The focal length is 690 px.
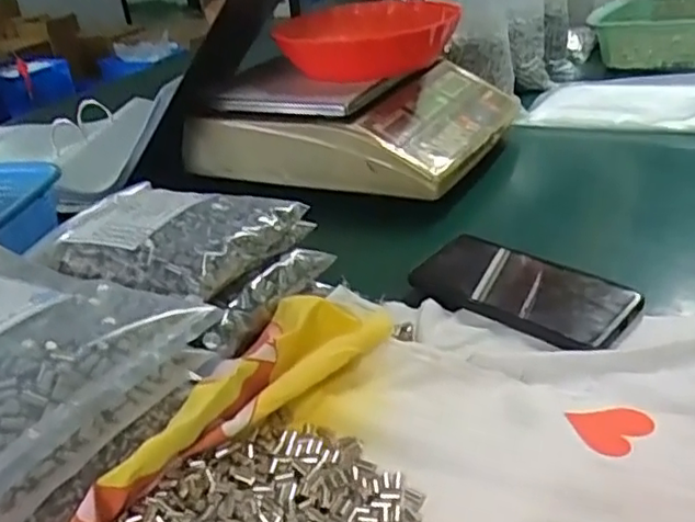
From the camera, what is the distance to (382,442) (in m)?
0.408

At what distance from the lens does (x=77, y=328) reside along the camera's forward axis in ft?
1.209

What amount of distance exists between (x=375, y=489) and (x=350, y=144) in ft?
1.283

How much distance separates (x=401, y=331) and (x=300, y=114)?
0.291 m

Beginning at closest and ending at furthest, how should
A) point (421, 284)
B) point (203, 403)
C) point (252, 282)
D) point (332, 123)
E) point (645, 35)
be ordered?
point (203, 403) < point (252, 282) < point (421, 284) < point (332, 123) < point (645, 35)

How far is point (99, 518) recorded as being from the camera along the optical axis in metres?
0.353

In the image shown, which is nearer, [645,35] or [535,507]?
[535,507]

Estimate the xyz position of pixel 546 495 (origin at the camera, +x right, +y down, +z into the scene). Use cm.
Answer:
(10.4, 12.2, 36.2)

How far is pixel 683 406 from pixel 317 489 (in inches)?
8.53

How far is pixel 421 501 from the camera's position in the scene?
0.369 metres

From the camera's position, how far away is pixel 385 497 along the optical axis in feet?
1.221

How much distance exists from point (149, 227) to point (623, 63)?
2.666ft

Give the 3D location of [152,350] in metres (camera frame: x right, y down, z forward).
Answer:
(-0.105, 0.048, 0.375)

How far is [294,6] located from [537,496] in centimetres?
153.0

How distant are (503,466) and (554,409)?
0.187ft

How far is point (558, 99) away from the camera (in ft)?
3.035

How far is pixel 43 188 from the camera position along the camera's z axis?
27.67 inches

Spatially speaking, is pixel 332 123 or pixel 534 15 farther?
pixel 534 15

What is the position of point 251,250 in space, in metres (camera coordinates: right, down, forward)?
(-0.066, -0.007, 0.476)

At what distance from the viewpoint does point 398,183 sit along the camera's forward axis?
67.8cm

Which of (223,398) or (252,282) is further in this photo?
(252,282)

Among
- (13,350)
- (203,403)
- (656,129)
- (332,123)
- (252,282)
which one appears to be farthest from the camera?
(656,129)

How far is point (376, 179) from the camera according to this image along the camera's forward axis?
687mm
